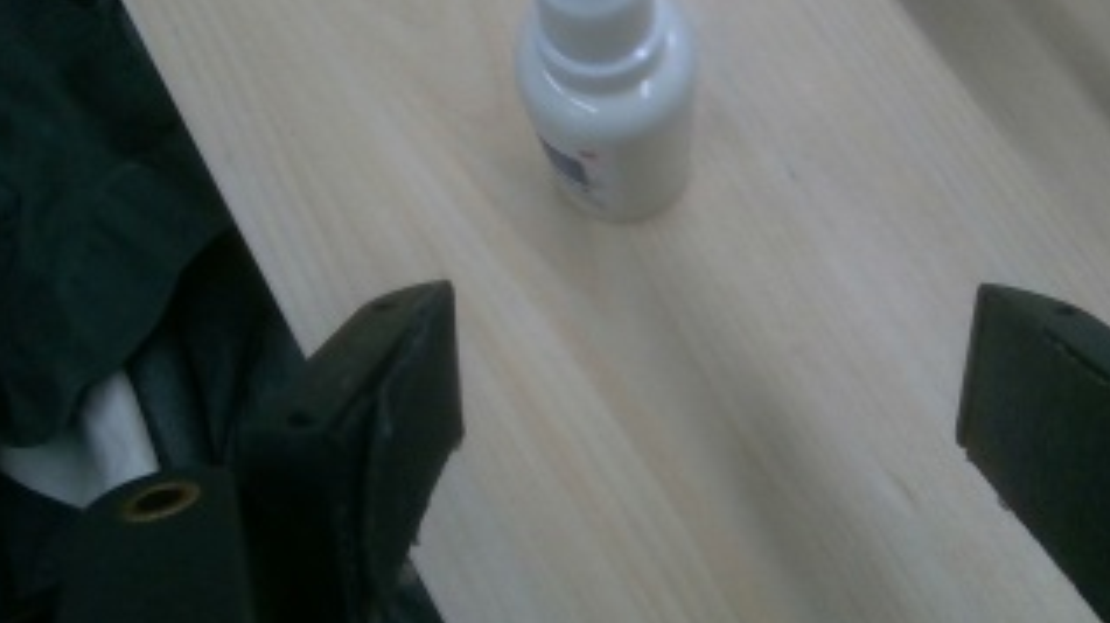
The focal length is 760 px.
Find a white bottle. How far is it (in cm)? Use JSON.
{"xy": [607, 57], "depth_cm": 11.0}
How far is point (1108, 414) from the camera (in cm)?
7.4
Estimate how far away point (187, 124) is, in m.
0.18
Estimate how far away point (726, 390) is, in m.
0.16
